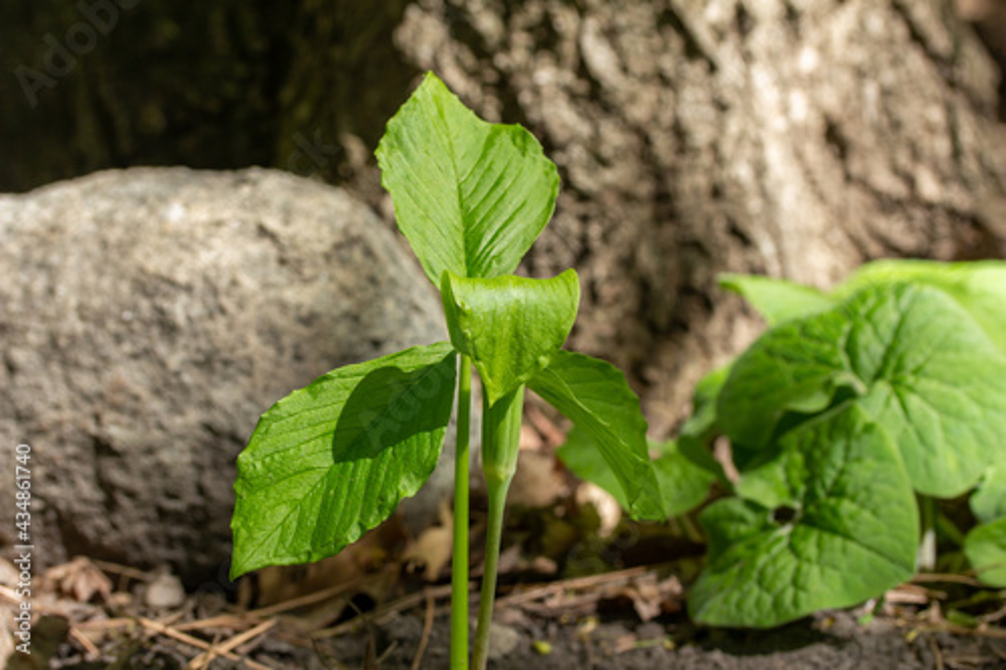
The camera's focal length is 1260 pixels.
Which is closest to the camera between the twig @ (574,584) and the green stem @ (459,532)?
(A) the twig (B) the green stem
B
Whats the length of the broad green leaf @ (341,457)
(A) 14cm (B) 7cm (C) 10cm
C
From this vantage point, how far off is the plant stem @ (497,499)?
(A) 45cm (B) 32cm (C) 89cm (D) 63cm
A
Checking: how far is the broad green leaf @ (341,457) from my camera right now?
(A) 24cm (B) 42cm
B
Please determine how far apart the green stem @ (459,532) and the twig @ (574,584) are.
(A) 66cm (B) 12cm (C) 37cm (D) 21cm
D
